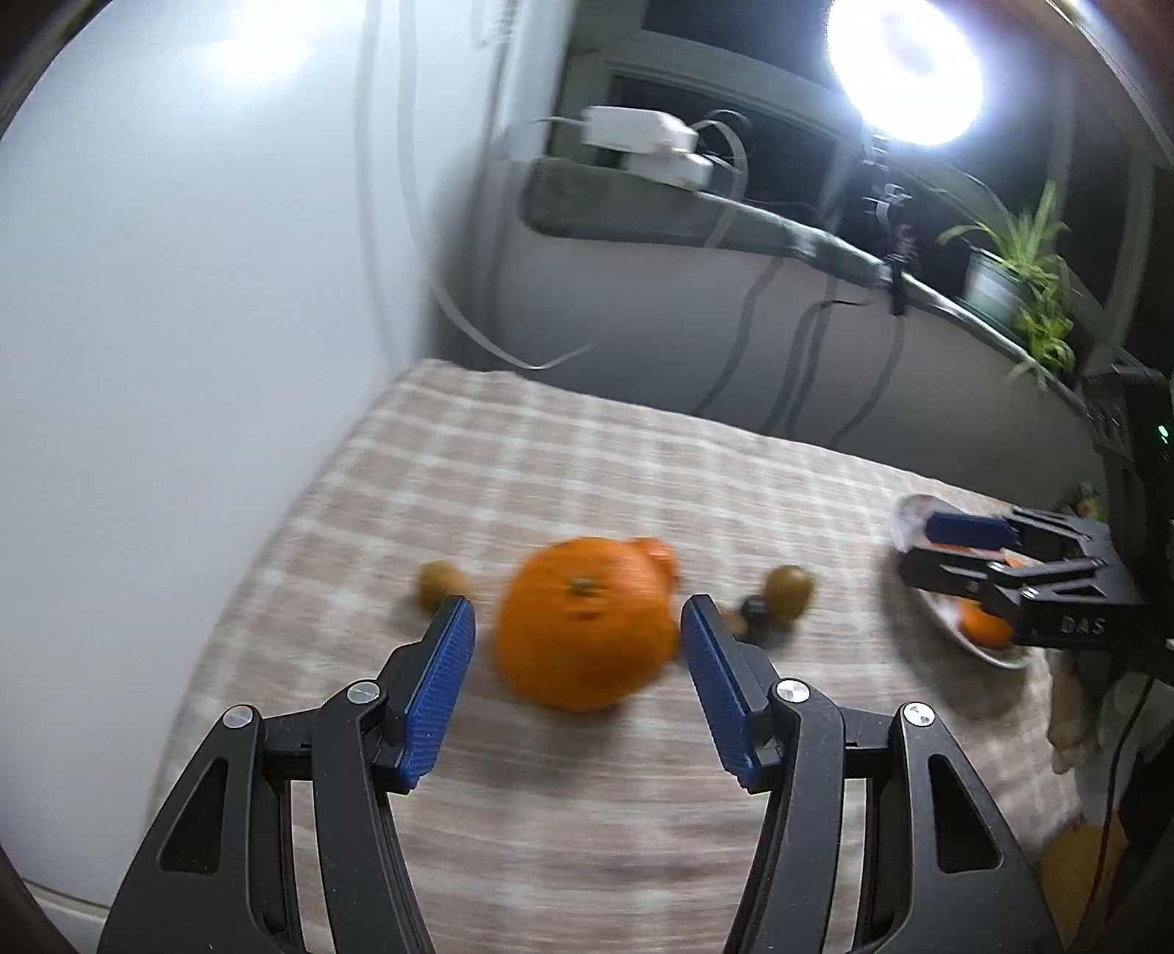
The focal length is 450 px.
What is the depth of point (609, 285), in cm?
46.7
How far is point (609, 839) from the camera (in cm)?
13.4
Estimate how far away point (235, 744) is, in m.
0.05
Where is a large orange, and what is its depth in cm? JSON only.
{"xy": [585, 624], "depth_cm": 15.5}
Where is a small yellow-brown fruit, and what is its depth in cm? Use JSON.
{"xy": [438, 581], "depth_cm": 19.5}
